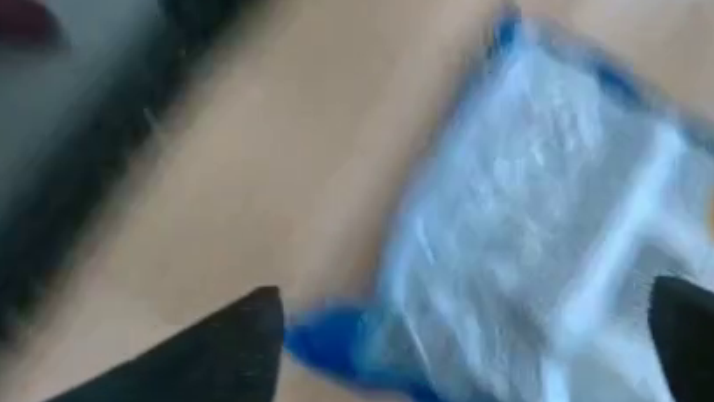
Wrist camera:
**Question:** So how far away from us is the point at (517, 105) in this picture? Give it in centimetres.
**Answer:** 16.0 cm

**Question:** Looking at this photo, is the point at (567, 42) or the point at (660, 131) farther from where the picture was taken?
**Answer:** the point at (567, 42)

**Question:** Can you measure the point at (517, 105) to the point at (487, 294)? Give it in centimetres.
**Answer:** 5.6 cm

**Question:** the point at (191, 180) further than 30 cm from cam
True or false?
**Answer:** false

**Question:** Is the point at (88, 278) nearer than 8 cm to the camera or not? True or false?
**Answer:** false

